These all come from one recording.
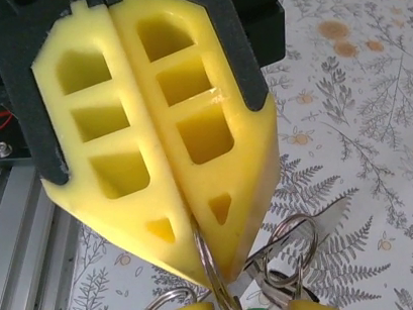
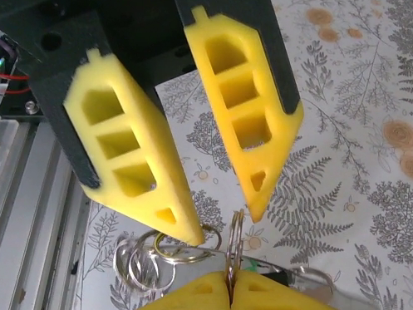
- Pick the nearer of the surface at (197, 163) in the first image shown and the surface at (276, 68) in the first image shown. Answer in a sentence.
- That would be the surface at (197, 163) in the first image shown.
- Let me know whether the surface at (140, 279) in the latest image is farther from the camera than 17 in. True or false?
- False.
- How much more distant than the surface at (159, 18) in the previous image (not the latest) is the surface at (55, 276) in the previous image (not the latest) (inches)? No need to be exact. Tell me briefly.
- Something like 8 in.
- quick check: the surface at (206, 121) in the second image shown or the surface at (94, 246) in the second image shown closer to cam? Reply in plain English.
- The surface at (94, 246) in the second image shown, I think.
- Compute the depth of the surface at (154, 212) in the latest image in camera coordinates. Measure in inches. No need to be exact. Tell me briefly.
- Around 4 in.
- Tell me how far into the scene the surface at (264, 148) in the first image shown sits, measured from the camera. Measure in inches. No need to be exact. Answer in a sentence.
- Its depth is about 3 in.
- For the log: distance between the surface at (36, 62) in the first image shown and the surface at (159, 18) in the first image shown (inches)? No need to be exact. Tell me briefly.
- Roughly 1 in.
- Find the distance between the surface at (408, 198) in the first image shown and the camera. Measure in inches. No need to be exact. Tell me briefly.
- 13 in or so.
